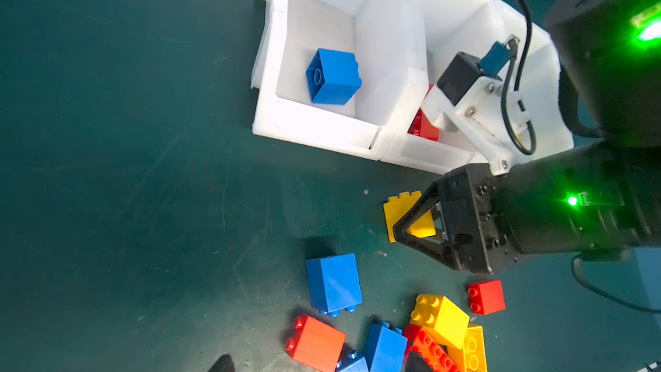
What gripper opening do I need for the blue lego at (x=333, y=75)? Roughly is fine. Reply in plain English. It measures about 5 cm.
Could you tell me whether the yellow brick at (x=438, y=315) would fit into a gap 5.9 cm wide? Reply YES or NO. YES.
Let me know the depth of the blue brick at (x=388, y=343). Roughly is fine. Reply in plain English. Its depth is about 23 cm.
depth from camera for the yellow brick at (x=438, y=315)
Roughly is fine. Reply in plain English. That's 24 cm.
